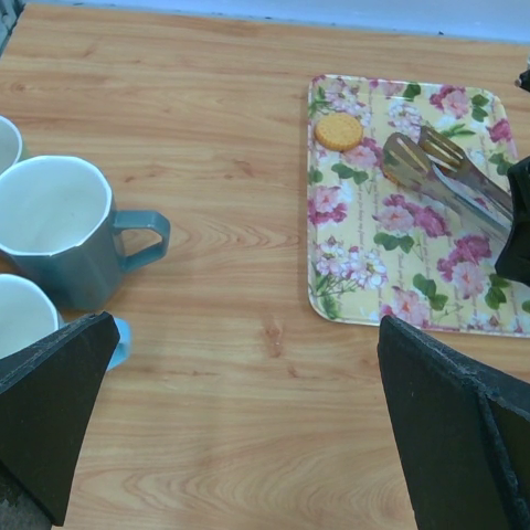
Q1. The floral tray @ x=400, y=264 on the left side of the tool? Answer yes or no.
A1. no

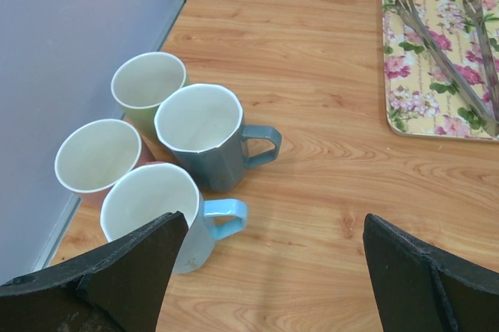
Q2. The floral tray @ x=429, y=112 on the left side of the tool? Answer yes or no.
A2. no

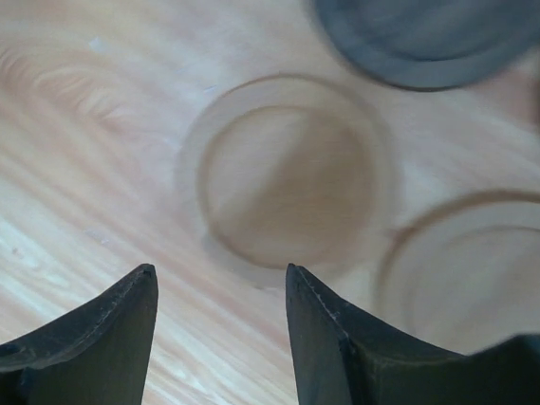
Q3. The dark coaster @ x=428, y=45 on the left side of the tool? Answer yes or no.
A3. no

